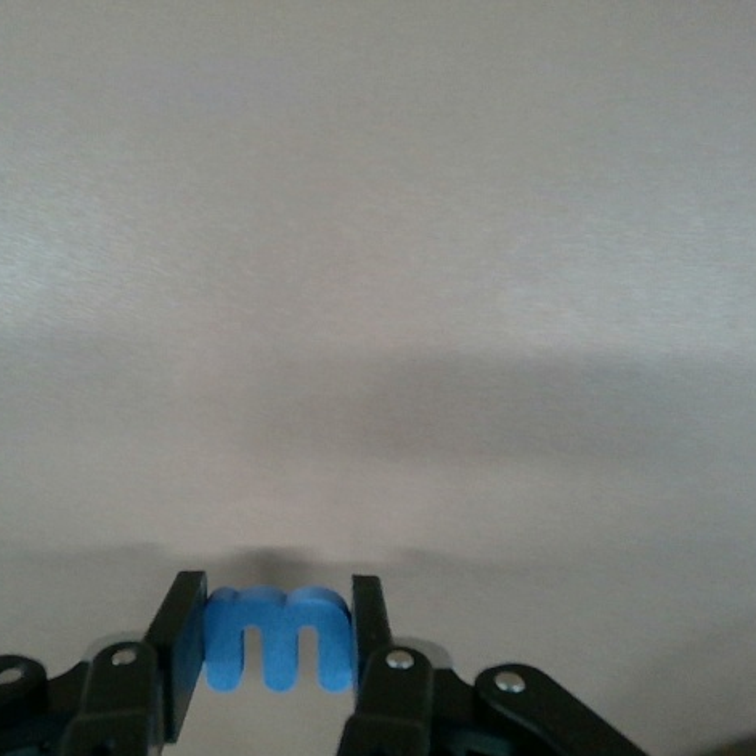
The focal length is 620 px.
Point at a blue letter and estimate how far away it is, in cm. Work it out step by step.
Location: (281, 638)
Edge pixels: (280, 591), (280, 692)
Size in the image = 692 − 591 = 101 px
True size ≈ 2.5 cm
Depth = focal length × true size ÷ size in the image = 620 × 2.5 ÷ 101 = 15.3 cm
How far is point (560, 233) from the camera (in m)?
0.178
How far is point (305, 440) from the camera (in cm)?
18.1
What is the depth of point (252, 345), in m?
0.178
